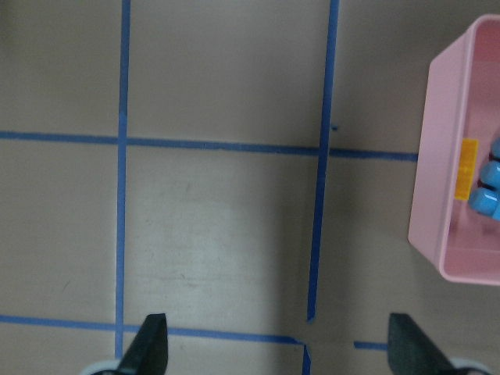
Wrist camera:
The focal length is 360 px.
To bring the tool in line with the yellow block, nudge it right.
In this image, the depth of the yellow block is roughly 41 cm.
